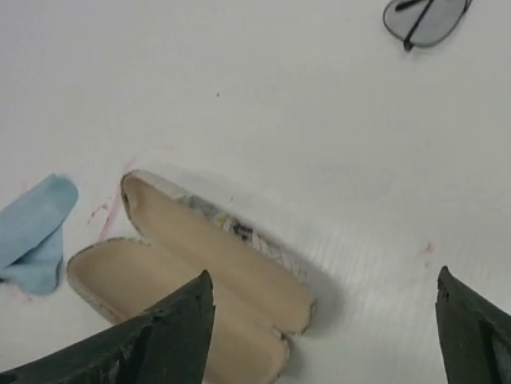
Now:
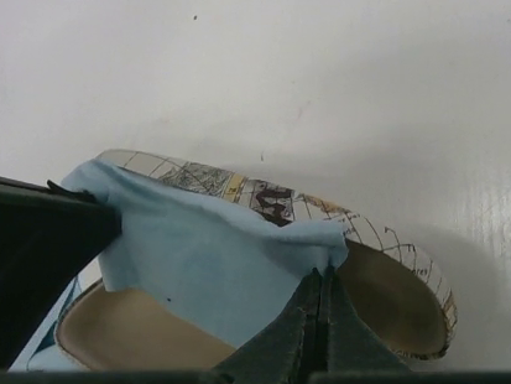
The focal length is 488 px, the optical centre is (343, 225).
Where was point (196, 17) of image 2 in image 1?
[219, 95]
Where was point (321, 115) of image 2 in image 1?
[276, 191]
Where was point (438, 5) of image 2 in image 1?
[358, 164]
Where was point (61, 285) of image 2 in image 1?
moved
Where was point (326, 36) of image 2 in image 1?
[295, 149]
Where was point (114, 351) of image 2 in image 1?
[99, 283]
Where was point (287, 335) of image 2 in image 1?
on the gripper
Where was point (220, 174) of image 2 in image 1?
[213, 208]
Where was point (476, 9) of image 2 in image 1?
[375, 175]
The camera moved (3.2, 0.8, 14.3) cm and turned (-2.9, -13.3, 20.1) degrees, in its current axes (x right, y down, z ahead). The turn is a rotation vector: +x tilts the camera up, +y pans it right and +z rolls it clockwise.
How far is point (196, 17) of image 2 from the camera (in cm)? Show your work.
In image 1: (219, 95)
Lens distortion: small
Corrected for the turn = (219, 95) rotated by (2.9, 13.3, -20.1) degrees = (292, 105)
Disparity in x = 292 - 196 = 96 px
Pixels from centre = 292 - 343 = -51 px
Depth = (focal length * move right - pixels from centre * move ahead) / disparity = (488 * 3.2 - (-51) * 14.3) / 96 = (1561.6 - (-729.3)) / 96 = 2290.9 / 96 = 23.9 cm
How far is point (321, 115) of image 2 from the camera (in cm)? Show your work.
In image 1: (276, 191)
Lens distortion: small
Corrected for the turn = (276, 191) rotated by (2.9, 13.3, -20.1) degrees = (376, 172)
Disparity in y = 172 - 115 = 57 px
Pixels from centre = 172 - 225 = -53 px
Depth = (focal length * move down - pixels from centre * move ahead) / disparity = (488 * 0.8 - (-53) * 14.3) / 57 = (390.4 - (-757.9)) / 57 = 1148.3 / 57 = 20.1 cm
